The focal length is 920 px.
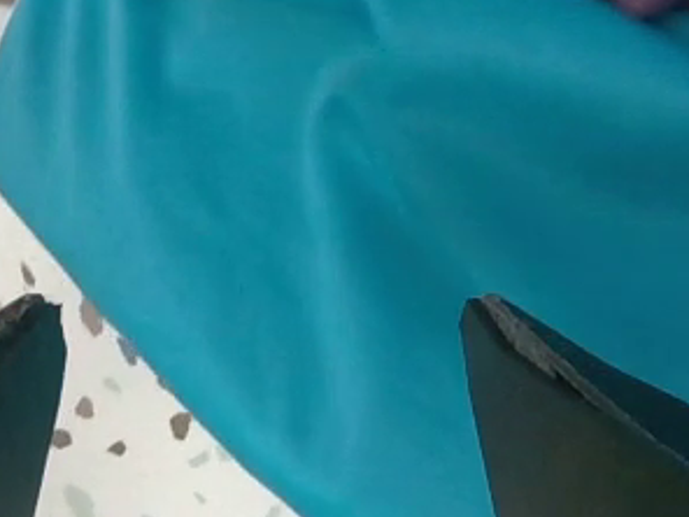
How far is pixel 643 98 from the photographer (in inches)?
6.39

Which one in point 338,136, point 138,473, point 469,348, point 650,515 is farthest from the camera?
point 138,473

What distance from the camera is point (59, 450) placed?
36.6 cm

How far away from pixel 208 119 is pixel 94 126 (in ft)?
0.129

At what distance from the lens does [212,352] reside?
25.2cm

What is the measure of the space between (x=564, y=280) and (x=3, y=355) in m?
0.115

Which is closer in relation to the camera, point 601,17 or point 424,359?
point 601,17

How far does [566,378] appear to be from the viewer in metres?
0.108

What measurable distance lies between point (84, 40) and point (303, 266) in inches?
3.63

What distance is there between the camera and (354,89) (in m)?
0.203

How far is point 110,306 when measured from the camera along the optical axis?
0.268 metres

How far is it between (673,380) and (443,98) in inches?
2.71

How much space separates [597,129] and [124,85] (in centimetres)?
13.1

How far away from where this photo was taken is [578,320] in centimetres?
18.7

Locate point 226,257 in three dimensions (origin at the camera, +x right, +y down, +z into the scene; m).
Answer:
(-0.032, 0.000, 0.244)

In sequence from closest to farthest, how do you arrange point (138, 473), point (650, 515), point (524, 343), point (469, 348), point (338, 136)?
1. point (650, 515)
2. point (524, 343)
3. point (469, 348)
4. point (338, 136)
5. point (138, 473)

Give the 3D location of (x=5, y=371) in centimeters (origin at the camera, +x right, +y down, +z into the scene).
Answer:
(-4.3, 1.4, 11.4)

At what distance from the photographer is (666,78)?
0.527ft

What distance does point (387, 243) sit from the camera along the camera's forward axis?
21.3 centimetres

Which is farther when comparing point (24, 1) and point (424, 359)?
point (24, 1)

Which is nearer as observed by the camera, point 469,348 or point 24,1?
point 469,348

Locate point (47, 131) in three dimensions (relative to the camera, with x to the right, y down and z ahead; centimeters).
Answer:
(-8.9, -3.8, 26.6)

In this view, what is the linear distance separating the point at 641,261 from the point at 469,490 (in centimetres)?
7.5
